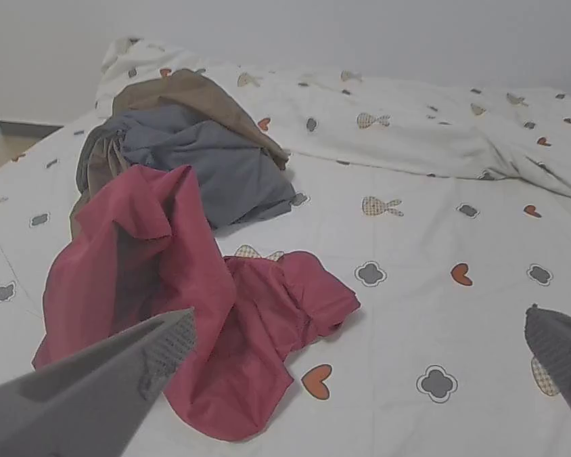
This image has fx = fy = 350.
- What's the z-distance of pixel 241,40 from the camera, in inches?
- Roughly 44.9 inches
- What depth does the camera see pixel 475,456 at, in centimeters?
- Roughly 31.5 centimeters
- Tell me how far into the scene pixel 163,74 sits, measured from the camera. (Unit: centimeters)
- Roughly 101.6 centimeters
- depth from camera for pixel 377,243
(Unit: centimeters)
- Roughly 58.6 centimeters
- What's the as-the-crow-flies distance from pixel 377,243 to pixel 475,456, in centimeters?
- Roughly 35.3 centimeters
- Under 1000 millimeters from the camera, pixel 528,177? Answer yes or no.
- Yes
